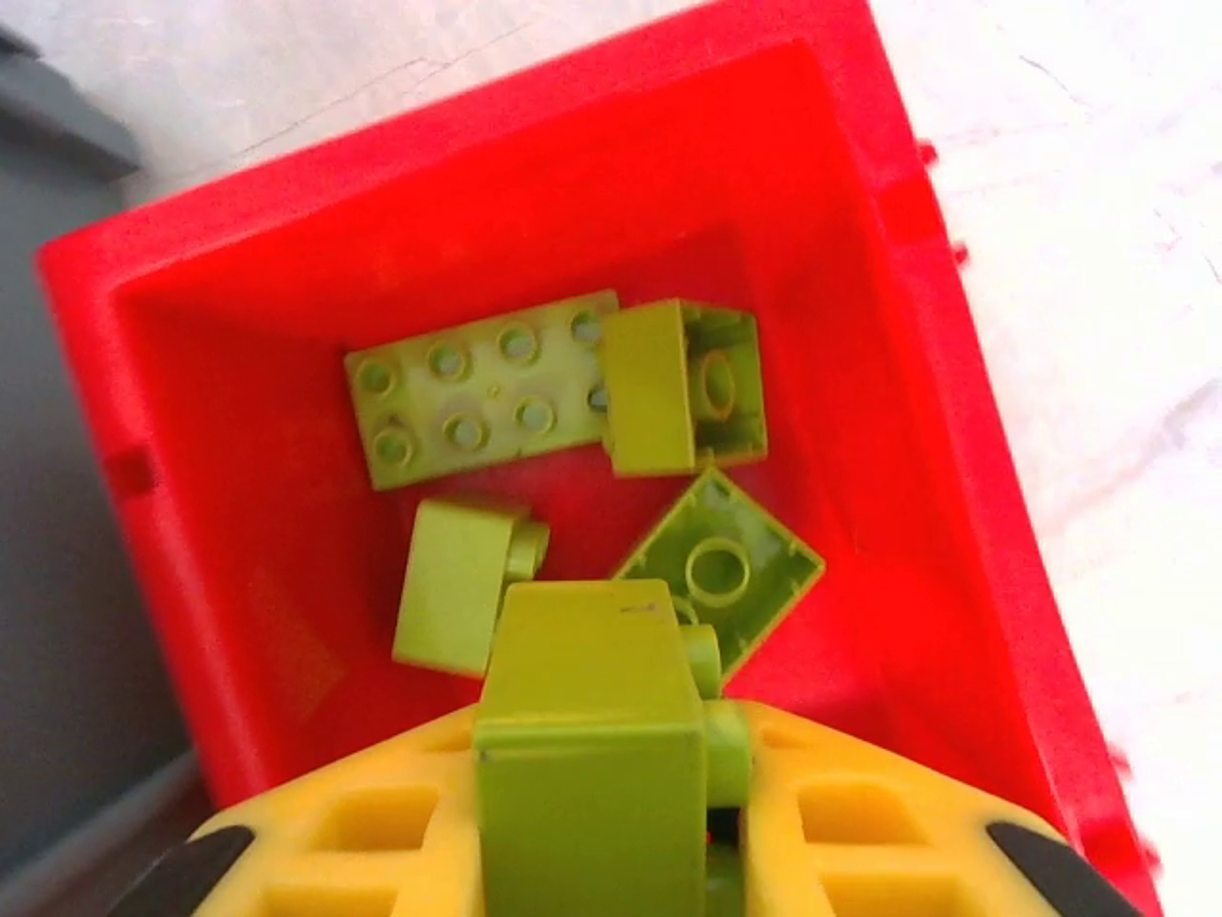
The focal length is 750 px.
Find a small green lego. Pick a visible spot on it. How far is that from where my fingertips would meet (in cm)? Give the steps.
Where the fingertips would meet: at (614, 744), depth ≈ 9.3 cm
Small green lego: at (736, 568), depth ≈ 15.6 cm
Ahead = object depth - fingertip depth = 15.6 - 9.3 = 6.3 cm
Right of the fingertips ≈ 2.6 cm
Down from the fingertips ≈ -1.3 cm
Straight-line distance = sqrt(ahead^2 + right^2 + down^2) = sqrt(6.3^2 + 2.6^2 + (-1.3)^2) = 6.9 cm
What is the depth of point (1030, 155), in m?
0.170
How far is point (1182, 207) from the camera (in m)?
0.168
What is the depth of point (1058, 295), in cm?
17.1
